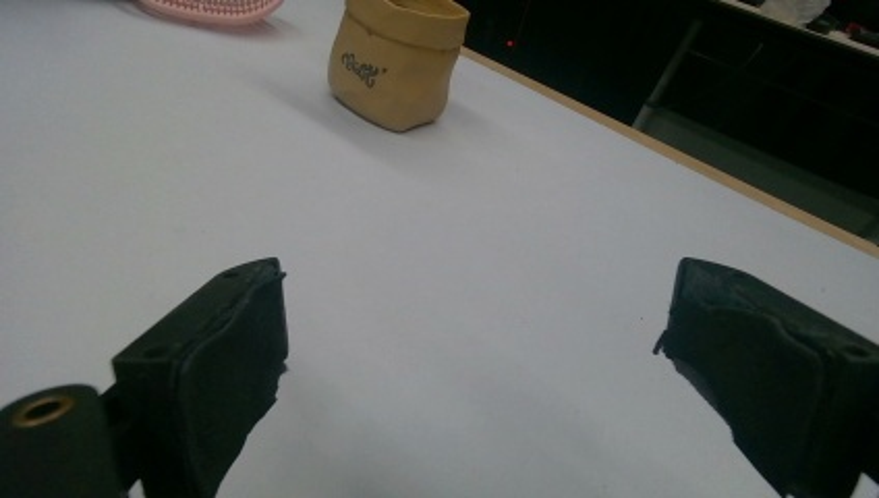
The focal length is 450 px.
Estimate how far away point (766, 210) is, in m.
0.36
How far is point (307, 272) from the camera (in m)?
0.19
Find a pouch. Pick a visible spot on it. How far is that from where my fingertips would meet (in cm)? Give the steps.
Where the fingertips would meet: pixel (474, 275), depth ≈ 11.2 cm
Pouch: pixel (397, 63), depth ≈ 27.4 cm
Ahead = object depth - fingertip depth = 27.4 - 11.2 = 16.2 cm
Right of the fingertips ≈ -3.4 cm
Down from the fingertips ≈ -12.0 cm
Distance = sqrt(ahead^2 + right^2 + down^2) = sqrt(16.2^2 + (-3.4)^2 + (-12.0)^2) = 20.4 cm
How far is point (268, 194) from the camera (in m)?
0.22
